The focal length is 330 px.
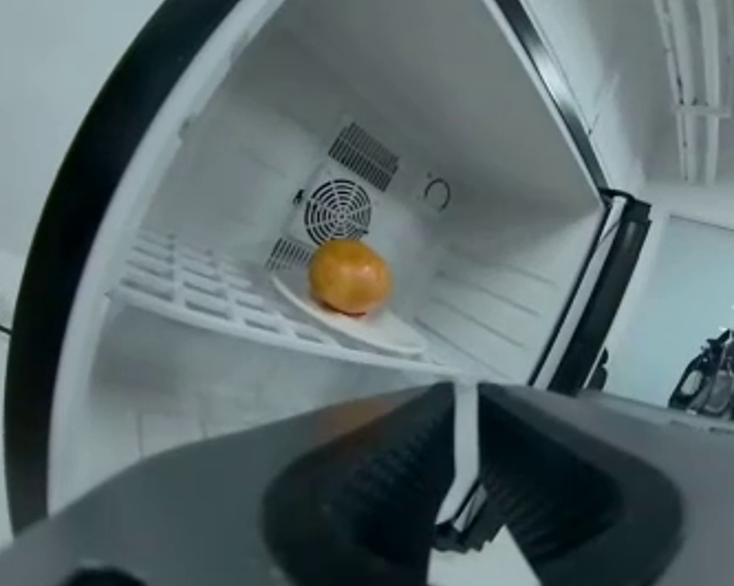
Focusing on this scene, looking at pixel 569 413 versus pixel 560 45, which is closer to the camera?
pixel 569 413

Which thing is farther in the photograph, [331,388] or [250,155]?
[331,388]

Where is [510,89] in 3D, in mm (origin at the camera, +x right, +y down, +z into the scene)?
(101, -152, 201)

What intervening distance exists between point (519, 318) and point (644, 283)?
279.2 cm

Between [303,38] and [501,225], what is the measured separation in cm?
32.2

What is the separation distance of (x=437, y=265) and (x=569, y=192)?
8.45 inches

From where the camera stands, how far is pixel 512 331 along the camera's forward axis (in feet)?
1.189

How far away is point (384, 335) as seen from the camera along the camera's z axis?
30.1 cm

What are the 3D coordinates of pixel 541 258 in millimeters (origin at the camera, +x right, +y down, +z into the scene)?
(202, -35, 352)

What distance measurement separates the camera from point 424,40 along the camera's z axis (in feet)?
0.648

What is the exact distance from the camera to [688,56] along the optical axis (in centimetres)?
92.6

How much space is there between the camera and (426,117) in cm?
31.8

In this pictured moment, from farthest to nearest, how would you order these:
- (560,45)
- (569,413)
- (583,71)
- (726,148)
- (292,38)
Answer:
(726,148) → (583,71) → (560,45) → (292,38) → (569,413)

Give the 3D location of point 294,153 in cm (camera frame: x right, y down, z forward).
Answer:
(-8.0, -14.0, 33.1)

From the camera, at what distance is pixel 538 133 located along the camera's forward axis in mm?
236

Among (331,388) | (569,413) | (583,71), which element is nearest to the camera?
(569,413)

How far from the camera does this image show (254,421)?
1.290ft

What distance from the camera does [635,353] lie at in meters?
2.197

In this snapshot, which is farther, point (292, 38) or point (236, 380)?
point (236, 380)

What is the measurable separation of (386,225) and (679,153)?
2.776 m

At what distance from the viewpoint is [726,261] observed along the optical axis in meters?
1.657

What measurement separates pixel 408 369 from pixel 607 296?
233mm

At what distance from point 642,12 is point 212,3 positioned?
2.381m
